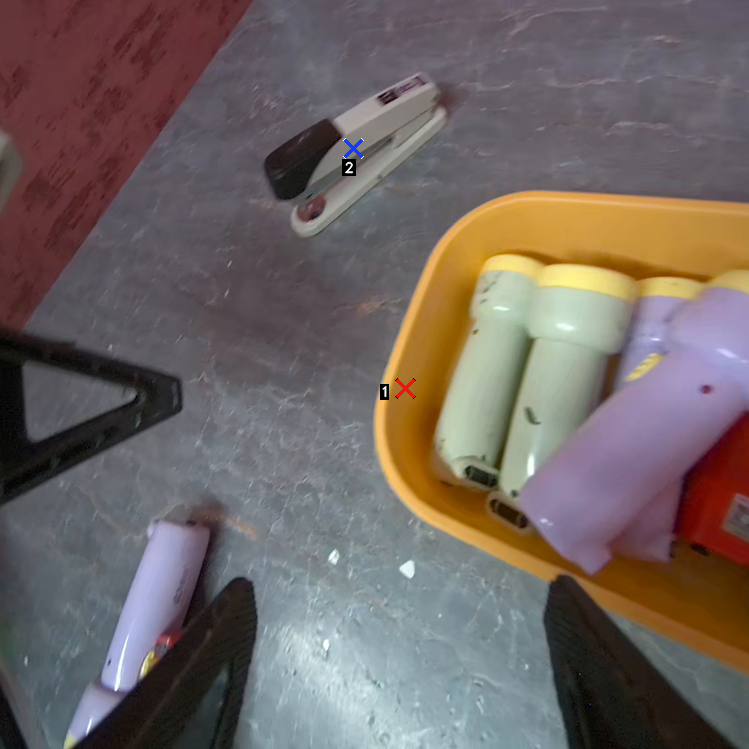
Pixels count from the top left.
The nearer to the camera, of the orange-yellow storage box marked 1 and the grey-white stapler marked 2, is the orange-yellow storage box.
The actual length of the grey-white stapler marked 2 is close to 14.8 centimeters.
